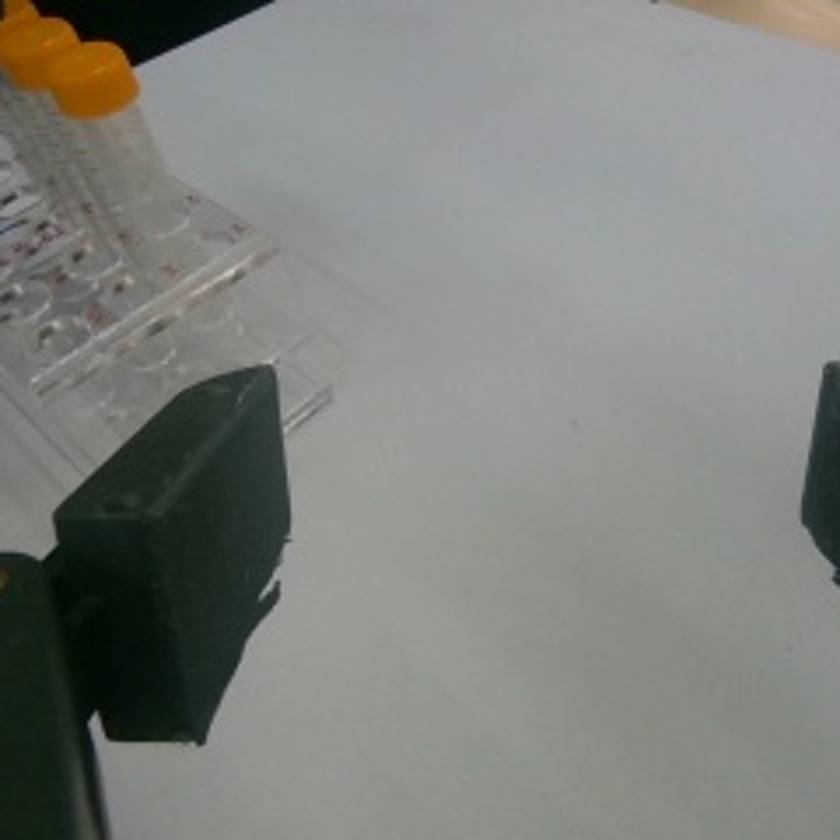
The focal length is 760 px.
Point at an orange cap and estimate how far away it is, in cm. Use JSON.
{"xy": [89, 75], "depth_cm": 19.1}
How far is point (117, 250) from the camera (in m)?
0.228
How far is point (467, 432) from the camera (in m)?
0.264
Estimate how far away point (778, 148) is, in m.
0.355
